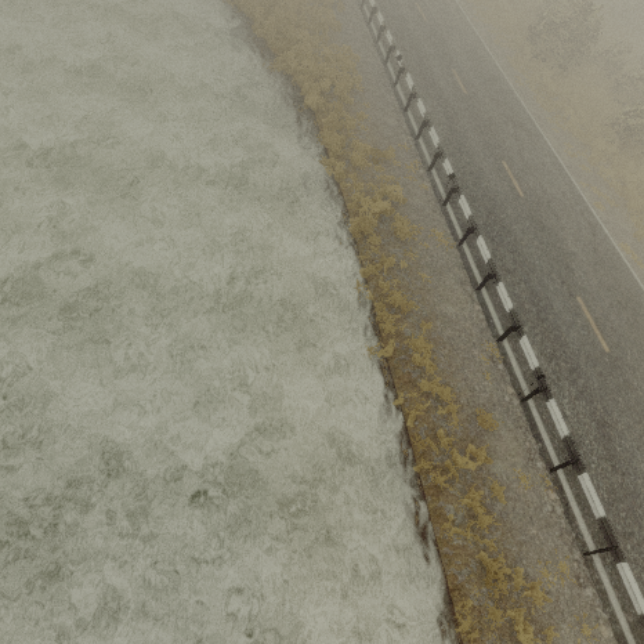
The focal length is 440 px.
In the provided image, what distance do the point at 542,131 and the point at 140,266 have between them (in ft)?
65.0

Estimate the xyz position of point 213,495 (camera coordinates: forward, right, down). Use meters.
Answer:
(9.81, -2.34, 3.85)

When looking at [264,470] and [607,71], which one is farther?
[607,71]

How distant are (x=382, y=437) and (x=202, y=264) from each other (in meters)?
7.25

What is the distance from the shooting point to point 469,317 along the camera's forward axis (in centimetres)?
1360

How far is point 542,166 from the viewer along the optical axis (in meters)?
19.4

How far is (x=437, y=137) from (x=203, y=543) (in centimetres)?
1611

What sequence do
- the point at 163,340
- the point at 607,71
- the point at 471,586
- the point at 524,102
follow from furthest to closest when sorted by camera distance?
the point at 607,71 → the point at 524,102 → the point at 163,340 → the point at 471,586

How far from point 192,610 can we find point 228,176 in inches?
509

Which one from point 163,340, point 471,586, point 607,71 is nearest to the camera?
point 471,586

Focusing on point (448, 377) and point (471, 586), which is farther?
point (448, 377)

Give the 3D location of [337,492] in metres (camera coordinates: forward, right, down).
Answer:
(10.28, 0.41, 4.06)

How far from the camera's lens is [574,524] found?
10.2m

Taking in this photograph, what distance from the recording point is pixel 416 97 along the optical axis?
19.1m

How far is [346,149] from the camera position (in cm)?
1741

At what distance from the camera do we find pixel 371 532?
9863mm

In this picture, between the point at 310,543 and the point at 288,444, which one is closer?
the point at 310,543

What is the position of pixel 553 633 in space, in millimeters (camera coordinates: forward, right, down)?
(8588, 4861, 6539)

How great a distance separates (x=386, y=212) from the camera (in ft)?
50.9

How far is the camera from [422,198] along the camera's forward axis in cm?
1661

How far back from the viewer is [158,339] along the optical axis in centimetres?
1181

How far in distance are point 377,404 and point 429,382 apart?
1564mm

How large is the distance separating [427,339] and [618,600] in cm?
770
